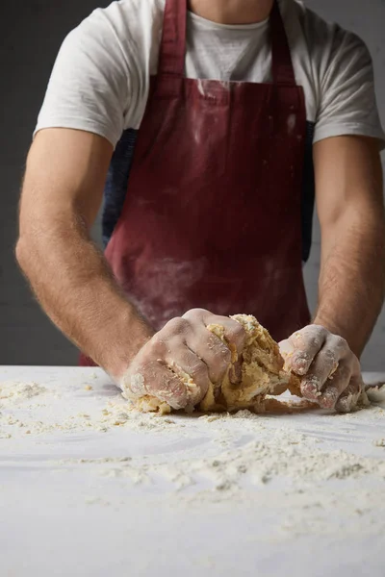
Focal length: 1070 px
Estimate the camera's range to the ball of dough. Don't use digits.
One hundred twenty-two centimetres.
